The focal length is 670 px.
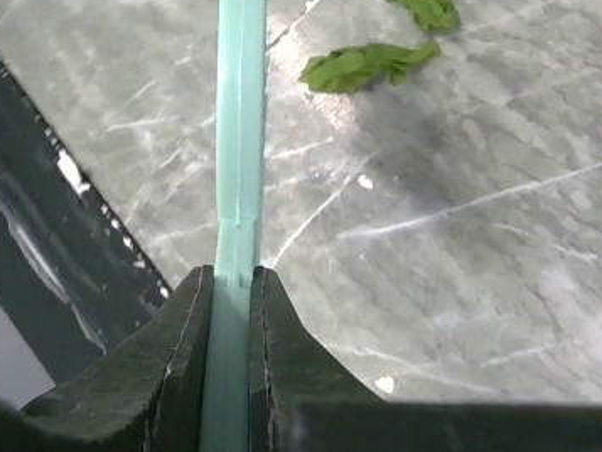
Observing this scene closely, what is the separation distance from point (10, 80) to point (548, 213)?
0.326 m

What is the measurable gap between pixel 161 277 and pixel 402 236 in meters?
0.149

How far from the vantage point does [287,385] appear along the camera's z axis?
82mm

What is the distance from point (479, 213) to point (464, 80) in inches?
2.47

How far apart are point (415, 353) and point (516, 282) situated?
0.063m

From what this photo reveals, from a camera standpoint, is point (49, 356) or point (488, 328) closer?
point (488, 328)

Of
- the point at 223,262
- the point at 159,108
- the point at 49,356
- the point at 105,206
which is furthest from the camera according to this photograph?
the point at 49,356

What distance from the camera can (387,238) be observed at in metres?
0.338

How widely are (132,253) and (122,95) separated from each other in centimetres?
9.5

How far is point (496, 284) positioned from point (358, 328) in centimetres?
7.5

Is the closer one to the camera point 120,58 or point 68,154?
point 120,58

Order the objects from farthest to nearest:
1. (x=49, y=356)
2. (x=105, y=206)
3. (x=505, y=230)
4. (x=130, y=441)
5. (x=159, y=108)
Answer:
(x=49, y=356), (x=105, y=206), (x=159, y=108), (x=505, y=230), (x=130, y=441)

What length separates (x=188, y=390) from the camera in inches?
3.13

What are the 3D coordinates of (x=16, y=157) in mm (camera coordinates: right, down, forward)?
(-185, -44, 417)

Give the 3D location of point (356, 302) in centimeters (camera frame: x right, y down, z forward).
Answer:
(2.9, 4.0, 35.1)

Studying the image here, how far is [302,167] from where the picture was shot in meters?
0.347

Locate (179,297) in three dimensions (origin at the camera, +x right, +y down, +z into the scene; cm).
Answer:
(-2.2, 1.3, 11.9)

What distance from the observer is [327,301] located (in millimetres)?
356

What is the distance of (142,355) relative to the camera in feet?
0.300

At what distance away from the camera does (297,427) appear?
0.032 metres

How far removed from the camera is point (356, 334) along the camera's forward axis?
35.4cm

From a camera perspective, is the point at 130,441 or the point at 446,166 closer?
the point at 130,441

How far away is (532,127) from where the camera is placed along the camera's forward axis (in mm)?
303
